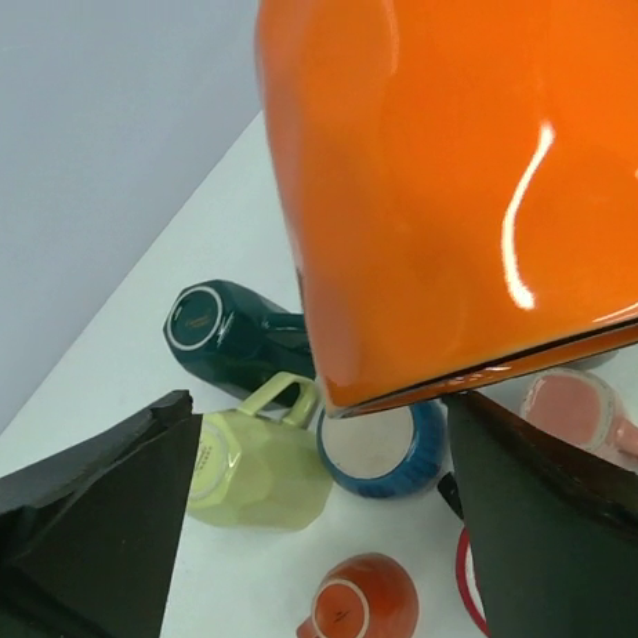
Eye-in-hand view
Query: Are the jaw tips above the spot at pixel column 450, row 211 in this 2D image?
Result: No.
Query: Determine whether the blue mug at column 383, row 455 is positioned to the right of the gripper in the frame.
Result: yes
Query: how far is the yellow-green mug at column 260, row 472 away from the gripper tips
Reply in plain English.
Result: I estimate 20.1 cm.
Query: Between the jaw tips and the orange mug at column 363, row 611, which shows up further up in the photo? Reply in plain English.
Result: The jaw tips are further up in the photo.
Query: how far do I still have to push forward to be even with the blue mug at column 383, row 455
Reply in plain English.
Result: Close to 7.4 cm.
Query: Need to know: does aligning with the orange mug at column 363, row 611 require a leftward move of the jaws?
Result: no
